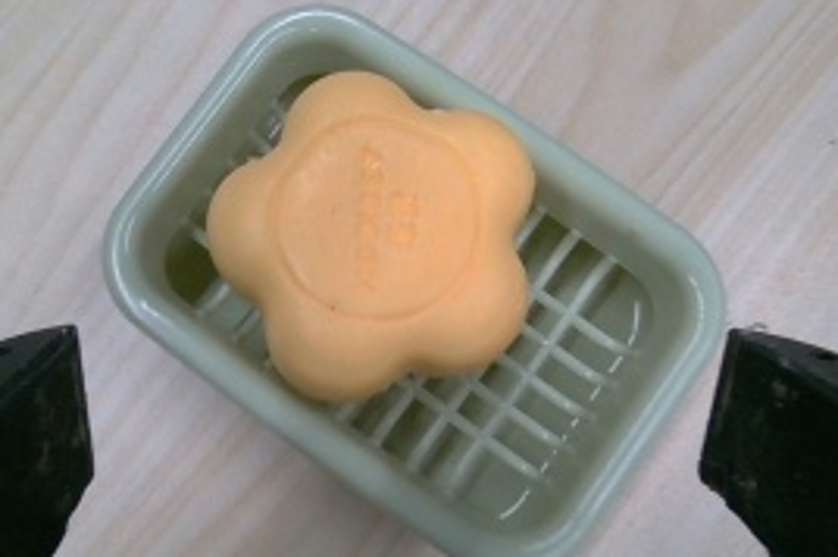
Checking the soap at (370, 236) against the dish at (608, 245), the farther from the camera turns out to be the dish.
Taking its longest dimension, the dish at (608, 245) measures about 0.12 m.
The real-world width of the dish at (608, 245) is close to 0.08 m.
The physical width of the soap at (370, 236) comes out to 0.06 m.
